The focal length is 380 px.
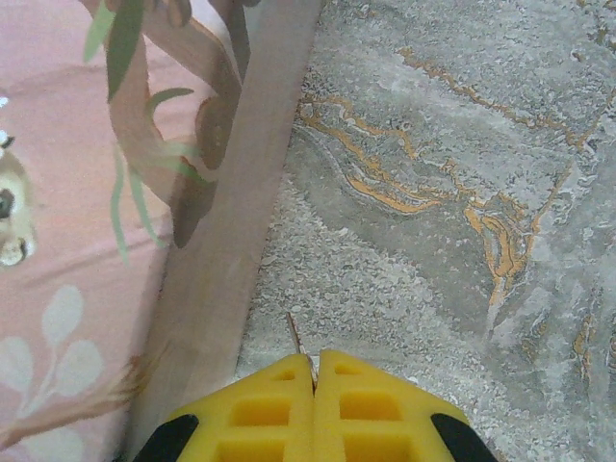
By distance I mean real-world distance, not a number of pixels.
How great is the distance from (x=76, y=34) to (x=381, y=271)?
0.110 m

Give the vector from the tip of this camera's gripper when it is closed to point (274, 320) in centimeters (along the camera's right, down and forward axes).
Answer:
(-1.4, -0.3, 4.5)

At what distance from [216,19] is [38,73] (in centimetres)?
3.1

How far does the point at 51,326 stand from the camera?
59 mm

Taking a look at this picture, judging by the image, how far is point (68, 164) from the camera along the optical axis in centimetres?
6.2

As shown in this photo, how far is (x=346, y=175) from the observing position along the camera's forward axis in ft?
0.463

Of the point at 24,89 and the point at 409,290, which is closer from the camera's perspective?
the point at 24,89

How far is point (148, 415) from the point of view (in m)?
0.067

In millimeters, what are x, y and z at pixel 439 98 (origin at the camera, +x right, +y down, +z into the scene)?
(49, -50, 141)

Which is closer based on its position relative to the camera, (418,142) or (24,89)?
(24,89)

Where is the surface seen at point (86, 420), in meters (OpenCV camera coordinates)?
(-0.034, 0.029, 0.057)

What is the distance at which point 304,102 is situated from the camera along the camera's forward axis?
5.69 inches

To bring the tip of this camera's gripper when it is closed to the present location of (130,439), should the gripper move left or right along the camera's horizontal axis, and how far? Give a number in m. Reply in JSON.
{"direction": "left", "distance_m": 0.030}

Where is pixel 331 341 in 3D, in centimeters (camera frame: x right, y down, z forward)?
(0.8, 4.0, 13.7)

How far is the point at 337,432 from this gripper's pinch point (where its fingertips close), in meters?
0.035

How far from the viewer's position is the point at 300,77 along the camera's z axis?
5.58 inches

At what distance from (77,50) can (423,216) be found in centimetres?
11.3

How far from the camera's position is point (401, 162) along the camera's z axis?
0.459 feet

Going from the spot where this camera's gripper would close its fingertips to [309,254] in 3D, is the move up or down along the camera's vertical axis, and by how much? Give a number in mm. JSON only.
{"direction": "up", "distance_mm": 27}

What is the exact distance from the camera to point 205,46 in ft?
0.219

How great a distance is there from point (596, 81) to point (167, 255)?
0.526 ft

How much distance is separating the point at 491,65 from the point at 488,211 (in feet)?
0.181

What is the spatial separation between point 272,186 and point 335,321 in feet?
0.180

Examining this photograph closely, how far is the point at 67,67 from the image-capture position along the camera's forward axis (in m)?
0.062
